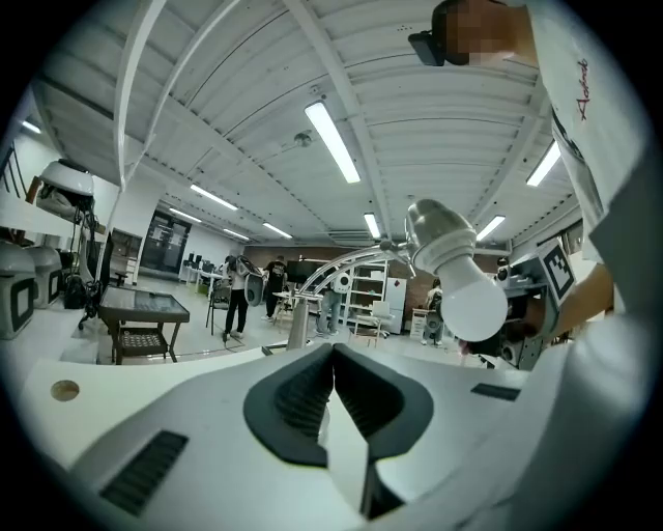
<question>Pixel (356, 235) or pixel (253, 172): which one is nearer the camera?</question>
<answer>pixel (253, 172)</answer>
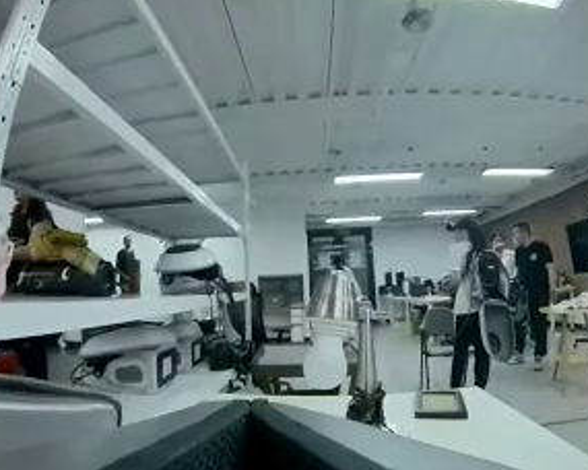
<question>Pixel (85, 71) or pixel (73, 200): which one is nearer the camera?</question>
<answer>pixel (85, 71)</answer>
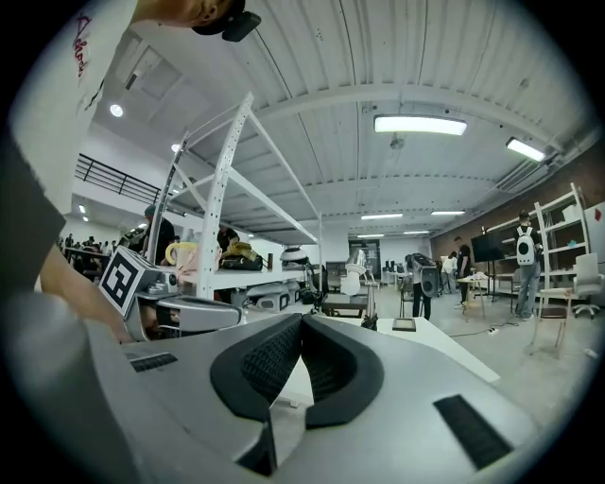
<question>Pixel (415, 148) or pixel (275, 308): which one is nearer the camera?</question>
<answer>pixel (275, 308)</answer>
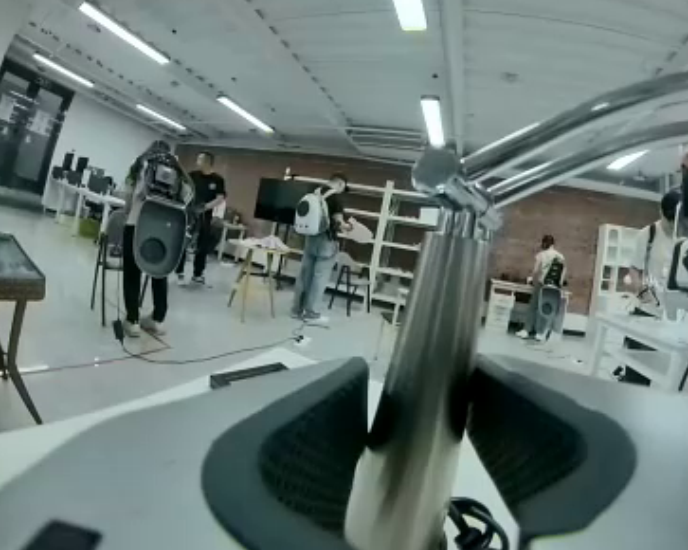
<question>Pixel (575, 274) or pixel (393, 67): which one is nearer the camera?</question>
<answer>pixel (393, 67)</answer>
